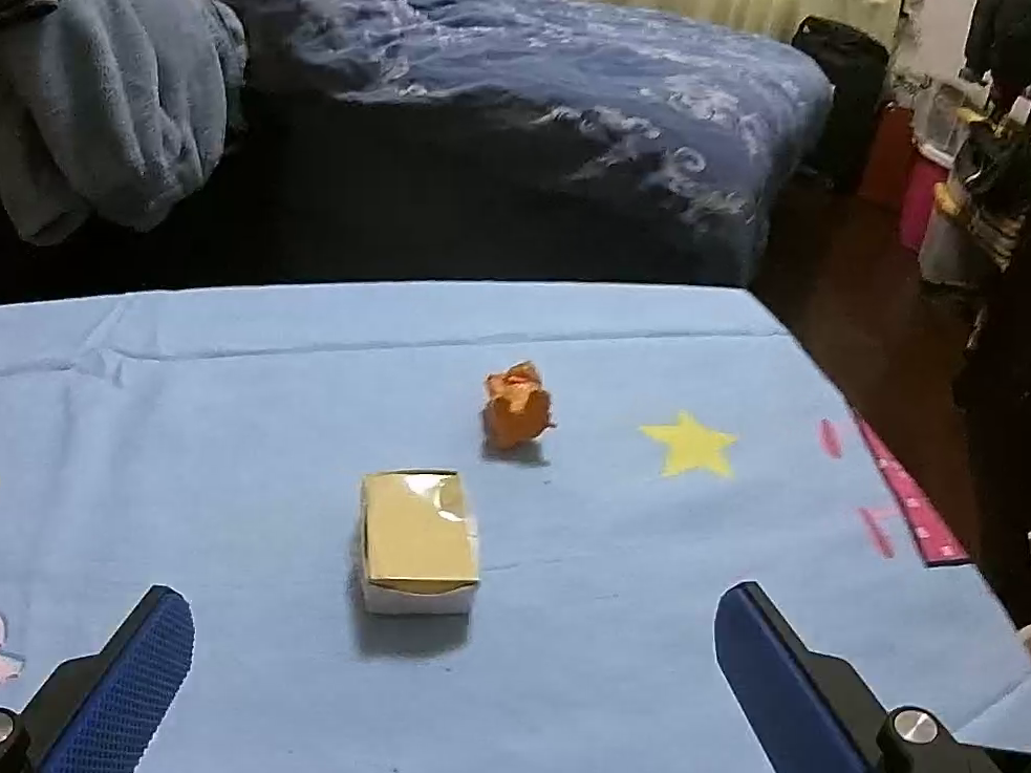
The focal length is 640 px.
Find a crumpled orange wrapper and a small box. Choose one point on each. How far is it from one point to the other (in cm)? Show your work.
Crumpled orange wrapper: at (519, 405), depth ≈ 26.7 cm
Small box: at (420, 541), depth ≈ 20.7 cm
Gap across the image ≈ 5.9 cm
Depth gap = 26.7 - 20.7 = 6.0 cm
Straight-line distance = √(gap across the image² + depth gap²) = √(5.9² + 6.0²) = 8.4 cm
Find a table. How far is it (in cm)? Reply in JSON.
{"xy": [210, 421], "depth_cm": 27.0}
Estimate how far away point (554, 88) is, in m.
0.610
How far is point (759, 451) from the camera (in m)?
0.286
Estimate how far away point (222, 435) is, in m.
0.265
